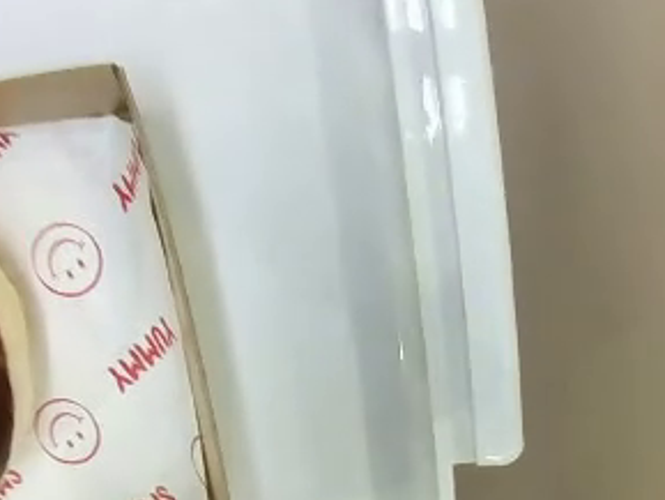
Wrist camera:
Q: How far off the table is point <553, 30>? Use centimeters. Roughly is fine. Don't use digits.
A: Zero centimetres
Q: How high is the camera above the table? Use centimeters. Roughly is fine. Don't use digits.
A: Nineteen centimetres
